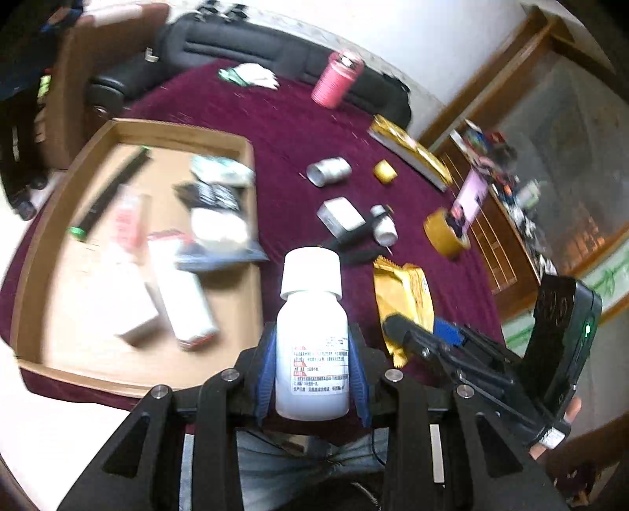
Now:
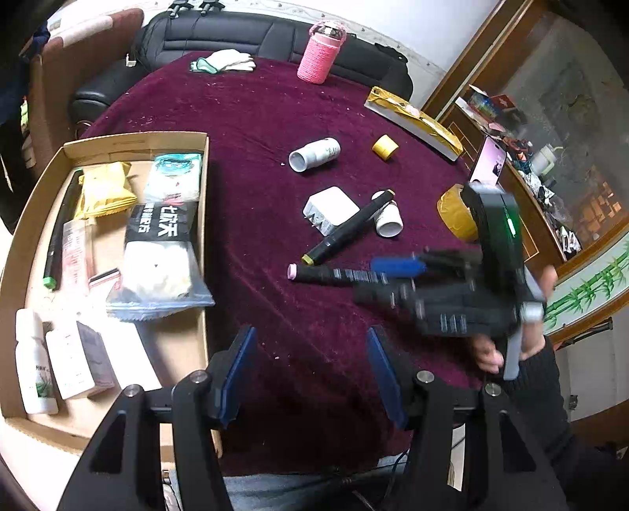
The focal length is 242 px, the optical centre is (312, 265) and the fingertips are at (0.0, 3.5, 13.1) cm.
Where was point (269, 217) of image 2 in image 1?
[291, 214]
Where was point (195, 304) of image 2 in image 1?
[251, 261]
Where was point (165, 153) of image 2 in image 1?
[206, 149]
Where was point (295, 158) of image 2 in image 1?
[313, 172]
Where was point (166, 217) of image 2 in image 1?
[224, 196]
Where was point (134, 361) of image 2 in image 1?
[191, 304]
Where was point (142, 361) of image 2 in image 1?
[199, 305]
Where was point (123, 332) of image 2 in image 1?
[181, 281]
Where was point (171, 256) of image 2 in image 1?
[232, 223]
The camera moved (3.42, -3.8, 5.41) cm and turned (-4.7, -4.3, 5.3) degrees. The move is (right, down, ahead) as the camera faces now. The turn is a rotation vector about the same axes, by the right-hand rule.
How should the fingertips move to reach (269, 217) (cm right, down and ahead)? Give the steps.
Match in image 1: (291, 214)
Lens distortion: small
Without the rotation = (291, 214) rotated by (4.7, 4.3, -5.3) degrees = (303, 195)
Parallax in x = 303 - 269 = 34 px
Pixels from centre = 303 - 312 = -9 px
Depth = (focal length × move right - pixels from centre × move ahead) / parallax = (242 × 3.42 - (-9) × 5.41) / 34 = (827.64 - (-48.69)) / 34 = 876.33 / 34 = 25.8 cm
Right of the camera = (x - centre x) × depth / focal length = (269 - 312) × 25.8 / 242 = -4.6 cm
Down from the camera = (y - centre y) × depth / focal length = (217 - 265) × 25.8 / 242 = -5.1 cm
Offset = (right, down, depth) - fingertips = (-4.6, -5.1, 25.8) - (0.0, 3.5, 13.1) = (-4.6, -8.6, 12.7) cm
Between the fingers? no
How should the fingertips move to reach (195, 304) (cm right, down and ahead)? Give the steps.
Match in image 1: (251, 261)
Lens distortion: too large to triangulate
Depth by eye ≈ 13.5 cm
Right of the camera ≈ -7.1 cm
Down from the camera ≈ 2.4 cm
Offset = (right, down, depth) - fingertips = (-7.1, 2.4, 13.5) - (0.0, 3.5, 13.1) = (-7.1, -1.1, 0.4) cm
Between the fingers? no
